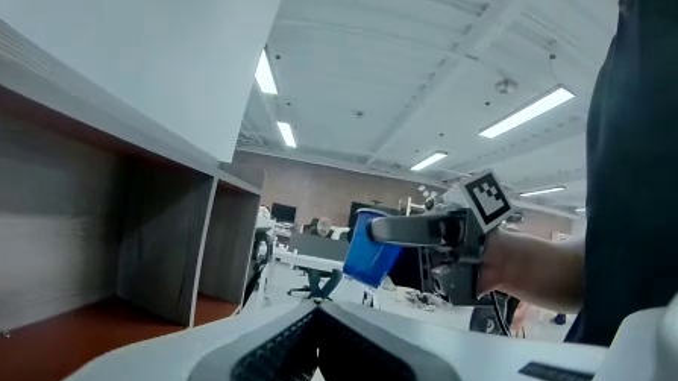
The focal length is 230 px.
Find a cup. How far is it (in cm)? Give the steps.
Location: (370, 255)
Edge pixels: (349, 242), (399, 255)
Apparent size = sqrt((399 - 349)**2 + (255 - 242)**2) = 52 px
True size ~ 5.8 cm
Distance = focal length * true size / apparent size = 230 * 5.8 / 52 = 25.7 cm
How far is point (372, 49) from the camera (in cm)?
206.1
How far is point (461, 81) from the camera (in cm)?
213.0
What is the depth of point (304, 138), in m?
4.415
